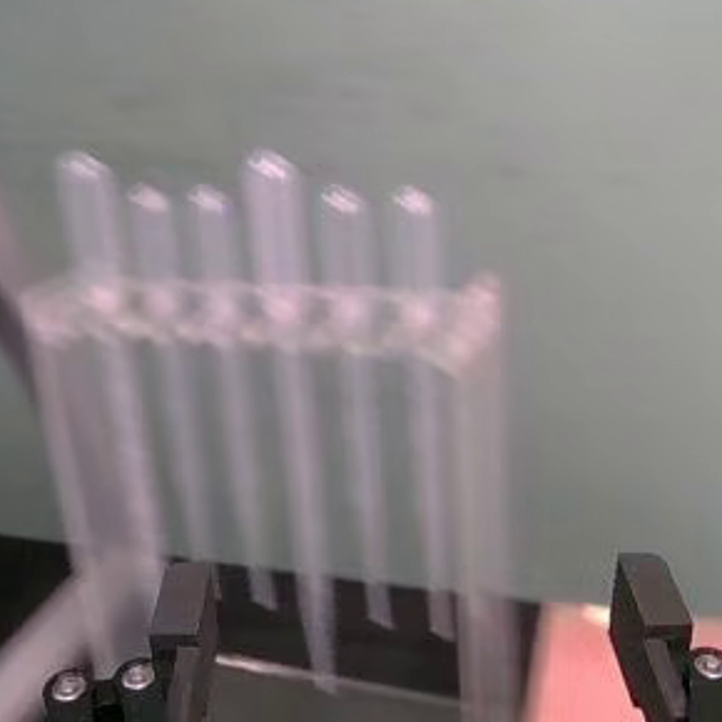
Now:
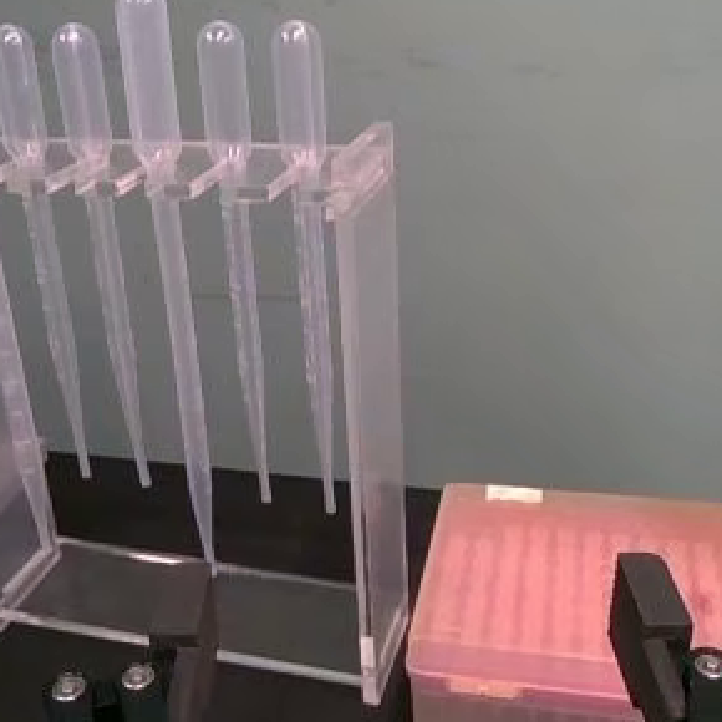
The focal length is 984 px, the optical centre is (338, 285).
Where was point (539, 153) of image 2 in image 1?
[626, 258]
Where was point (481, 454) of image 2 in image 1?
[574, 553]
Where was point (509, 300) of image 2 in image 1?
[599, 401]
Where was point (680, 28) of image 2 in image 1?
out of view
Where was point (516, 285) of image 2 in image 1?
[606, 386]
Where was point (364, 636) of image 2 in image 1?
out of view
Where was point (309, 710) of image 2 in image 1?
out of view
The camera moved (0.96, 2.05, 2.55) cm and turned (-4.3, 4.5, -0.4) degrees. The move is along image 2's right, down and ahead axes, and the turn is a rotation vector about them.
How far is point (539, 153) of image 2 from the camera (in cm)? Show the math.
Match in image 1: (626, 258)
Lens distortion: small
Without the rotation = (626, 258) rotated by (4.3, -4.5, 0.4) degrees = (545, 187)
Shift in y = 187 − 153 = 34 px
Pixels from centre = 187 − 285 = -98 px
Depth = (focal length × move down − pixels from centre × move ahead) / shift = (984 × 2.05 − (-98) × 2.55) / 34 = (2017.2 − (-249.9)) / 34 = 2267.1 / 34 = 66.7 cm
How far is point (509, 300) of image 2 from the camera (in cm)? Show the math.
Match in image 1: (599, 401)
Lens distortion: small
Without the rotation = (599, 401) rotated by (4.3, -4.5, 0.4) degrees = (516, 327)
Shift in y = 327 − 300 = 27 px
Pixels from centre = 327 − 285 = 42 px
Depth = (focal length × move down − pixels from centre × move ahead) / shift = (984 × 2.05 − 42 × 2.55) / 27 = (2017.2 − 107.1) / 27 = 1910.1 / 27 = 70.7 cm
